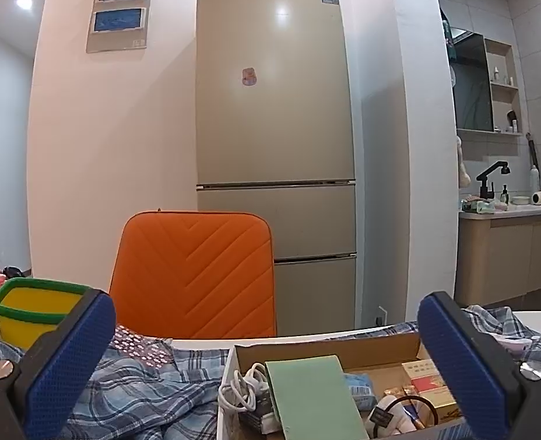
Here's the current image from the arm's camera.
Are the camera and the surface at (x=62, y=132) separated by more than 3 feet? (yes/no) yes
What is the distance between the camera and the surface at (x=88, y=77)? 4.9 feet
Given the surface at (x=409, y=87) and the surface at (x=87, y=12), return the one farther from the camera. the surface at (x=87, y=12)
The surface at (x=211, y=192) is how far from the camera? 3.6 feet
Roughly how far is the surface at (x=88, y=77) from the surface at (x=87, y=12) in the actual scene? 1.2 feet
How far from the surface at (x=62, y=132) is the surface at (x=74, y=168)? 0.6 feet
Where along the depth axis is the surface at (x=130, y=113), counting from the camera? 5.0 feet
